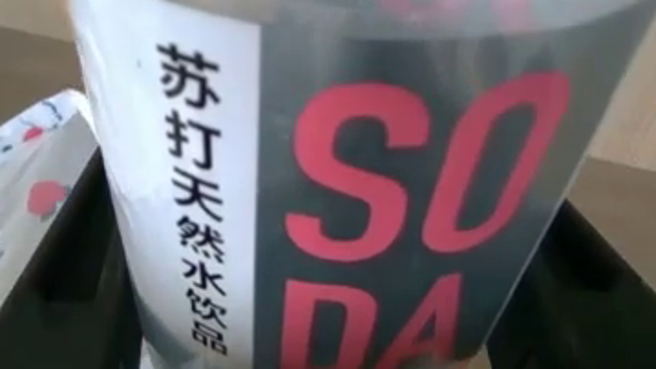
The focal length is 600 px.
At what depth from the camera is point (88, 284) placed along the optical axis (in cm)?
8.5

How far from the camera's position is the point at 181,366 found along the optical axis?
0.09 meters

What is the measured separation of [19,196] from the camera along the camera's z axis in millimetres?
361

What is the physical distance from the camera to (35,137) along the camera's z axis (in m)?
0.36

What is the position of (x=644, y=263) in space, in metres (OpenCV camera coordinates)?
(0.223, 0.056, 0.463)

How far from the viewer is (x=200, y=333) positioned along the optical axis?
79 millimetres

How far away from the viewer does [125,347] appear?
0.08 m

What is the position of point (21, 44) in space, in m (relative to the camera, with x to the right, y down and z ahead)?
(-0.336, -0.153, 0.609)

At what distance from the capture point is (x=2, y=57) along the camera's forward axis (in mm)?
591

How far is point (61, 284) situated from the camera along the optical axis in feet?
0.28

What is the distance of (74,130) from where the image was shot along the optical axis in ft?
1.22
